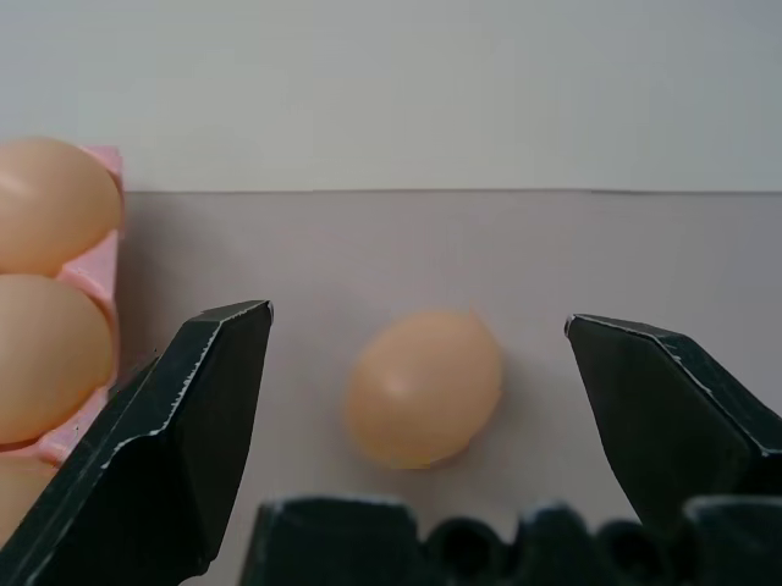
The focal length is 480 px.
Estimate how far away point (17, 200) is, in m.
0.120
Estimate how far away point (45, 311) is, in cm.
10.9
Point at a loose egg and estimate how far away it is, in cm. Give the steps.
Pixel: (424, 386)
Edge pixels: (348, 389), (500, 389)
Apparent size = 500 - 348 = 152 px
True size: about 3.8 cm
Depth = focal length * true size / apparent size = 480 * 3.8 / 152 = 12.0 cm
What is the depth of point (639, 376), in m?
0.075
